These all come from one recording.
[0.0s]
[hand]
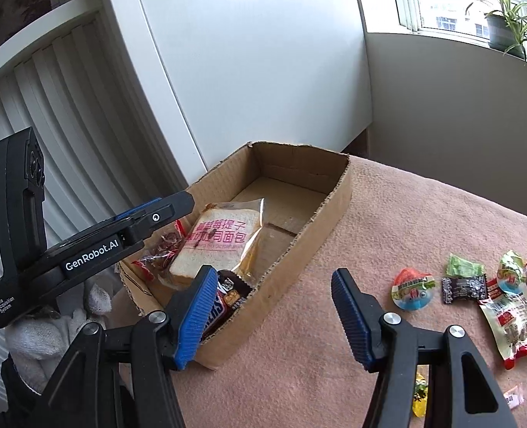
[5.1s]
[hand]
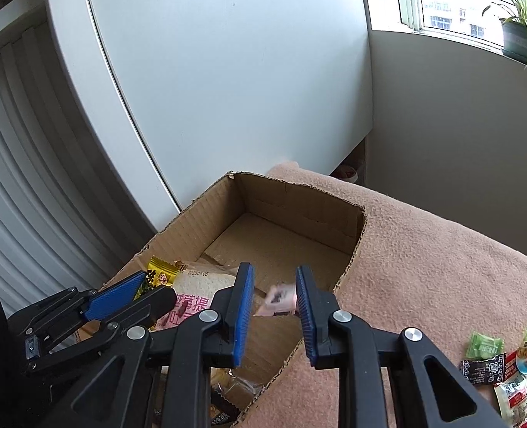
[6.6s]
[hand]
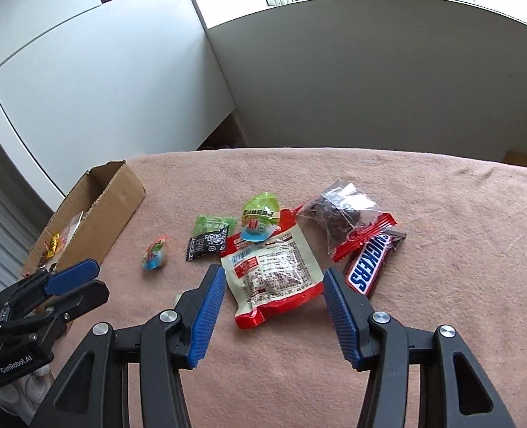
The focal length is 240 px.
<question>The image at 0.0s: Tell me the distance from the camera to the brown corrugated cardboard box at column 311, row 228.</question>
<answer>204 mm from the camera.</answer>
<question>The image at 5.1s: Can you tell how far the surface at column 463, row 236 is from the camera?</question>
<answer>200 mm or so.</answer>
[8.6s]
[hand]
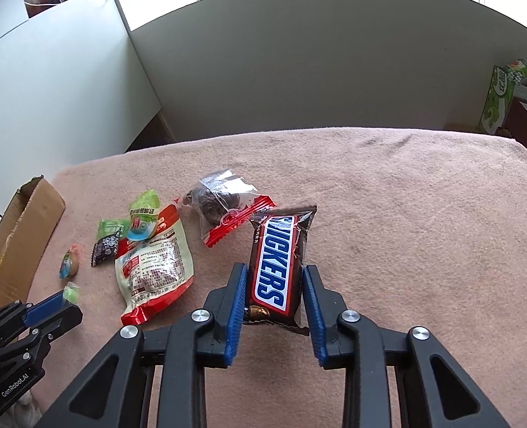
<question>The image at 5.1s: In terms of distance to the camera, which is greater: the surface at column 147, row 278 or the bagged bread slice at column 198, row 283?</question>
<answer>The bagged bread slice at column 198, row 283 is the more distant one.</answer>
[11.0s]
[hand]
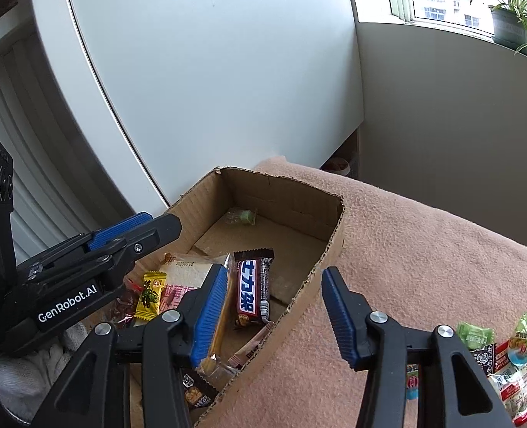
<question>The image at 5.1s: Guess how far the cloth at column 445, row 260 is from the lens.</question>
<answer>I'd estimate 190 mm.</answer>
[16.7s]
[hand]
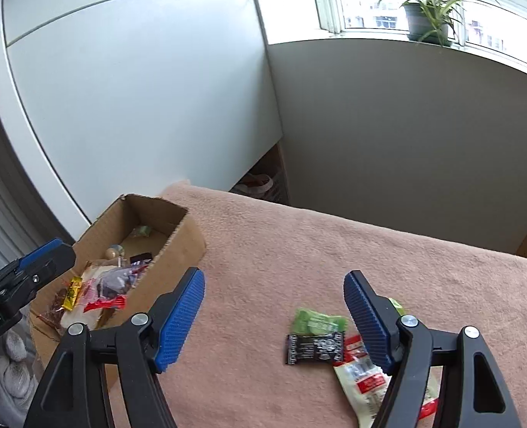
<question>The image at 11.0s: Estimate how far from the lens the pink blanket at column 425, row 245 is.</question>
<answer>Around 203 mm.</answer>
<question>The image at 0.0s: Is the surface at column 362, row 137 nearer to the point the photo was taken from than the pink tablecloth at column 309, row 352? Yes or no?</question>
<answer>No</answer>
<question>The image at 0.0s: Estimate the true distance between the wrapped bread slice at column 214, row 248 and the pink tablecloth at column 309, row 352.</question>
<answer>That's roughly 135 mm.</answer>
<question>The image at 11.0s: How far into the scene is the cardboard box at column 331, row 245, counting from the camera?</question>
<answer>It's about 167 mm away.</answer>
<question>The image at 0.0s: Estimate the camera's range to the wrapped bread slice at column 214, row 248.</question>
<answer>Roughly 235 mm from the viewpoint.</answer>
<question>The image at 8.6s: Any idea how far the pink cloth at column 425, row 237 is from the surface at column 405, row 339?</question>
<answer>Around 105 mm.</answer>
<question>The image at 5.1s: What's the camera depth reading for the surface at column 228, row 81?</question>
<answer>Around 265 mm.</answer>
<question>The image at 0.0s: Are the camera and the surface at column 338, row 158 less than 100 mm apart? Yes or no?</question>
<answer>No</answer>
